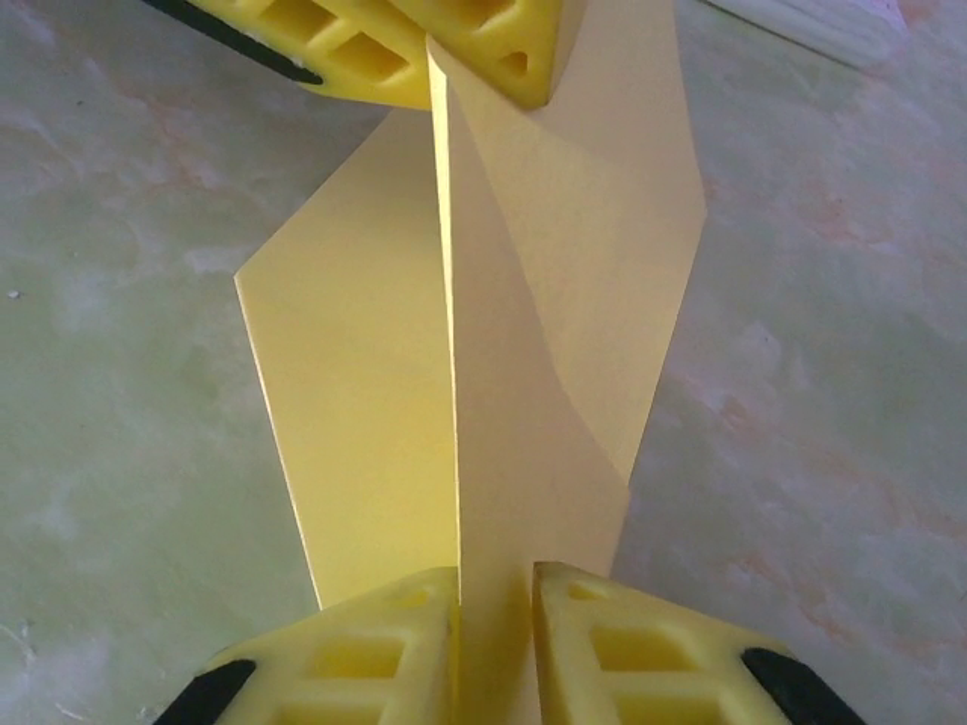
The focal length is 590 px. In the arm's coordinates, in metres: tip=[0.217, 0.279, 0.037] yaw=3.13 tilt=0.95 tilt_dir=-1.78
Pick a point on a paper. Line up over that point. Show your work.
Paper: at (514, 455)
Where the gripper would land: (498, 593)
Error right in the image ≈ 0.001 m
Error up in the image ≈ 0.019 m
Image right, in the arm's axes = (cos(yaw), sin(yaw)) = (cos(3.13), sin(3.13)) = (-1.000, 0.012)
Image up, in the arm's axes = (-sin(yaw), cos(yaw)) = (-0.012, -1.000)
Move = error right × image right + error up × image up = 0.001 × (-1.000, 0.012) + 0.019 × (-0.012, -1.000) = (-0.001, -0.019) m
Target = tip + move = (0.217, 0.279) + (-0.001, -0.019) = (0.216, 0.260) m
Distance to move = √((-0.001)² + (-0.019)²) = 0.019 m
Lined up already (within 0.02 m)? 0.019 < 0.02, so yes
